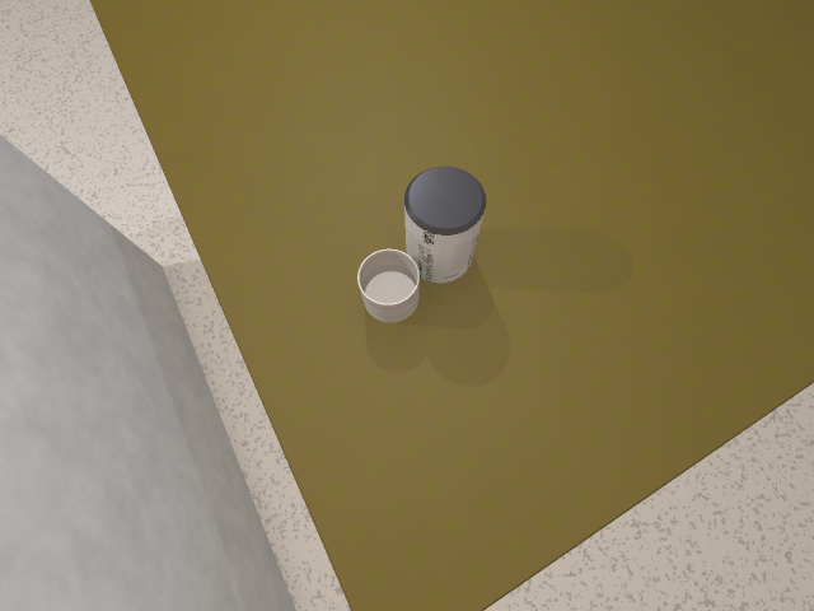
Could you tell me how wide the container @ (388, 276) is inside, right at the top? around 2 in
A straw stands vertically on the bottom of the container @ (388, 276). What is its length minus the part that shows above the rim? around 2 in
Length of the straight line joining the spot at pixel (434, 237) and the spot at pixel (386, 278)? around 4 in
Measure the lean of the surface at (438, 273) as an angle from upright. around 0°
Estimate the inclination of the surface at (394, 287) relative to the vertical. around 90°
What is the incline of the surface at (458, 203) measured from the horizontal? around 0°
